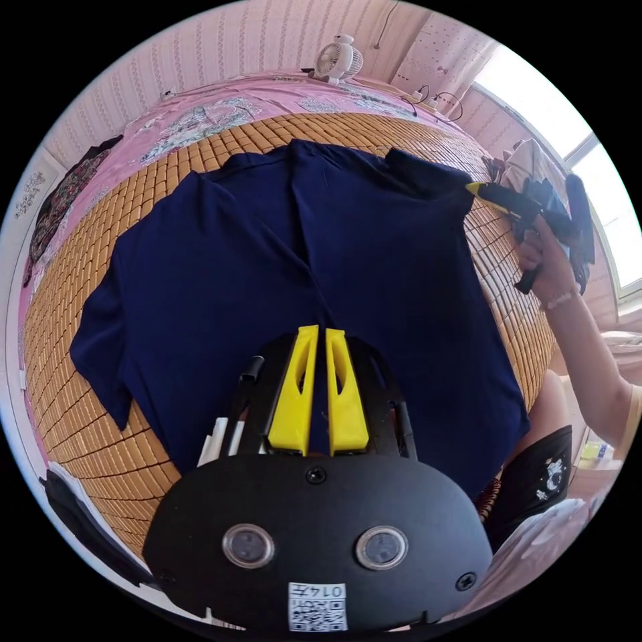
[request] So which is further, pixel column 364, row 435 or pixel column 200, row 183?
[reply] pixel column 200, row 183
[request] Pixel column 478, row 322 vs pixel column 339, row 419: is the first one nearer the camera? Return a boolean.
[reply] false
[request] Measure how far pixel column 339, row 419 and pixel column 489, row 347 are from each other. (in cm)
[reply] ~26.3cm
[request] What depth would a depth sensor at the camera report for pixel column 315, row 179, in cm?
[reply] ~20.4cm
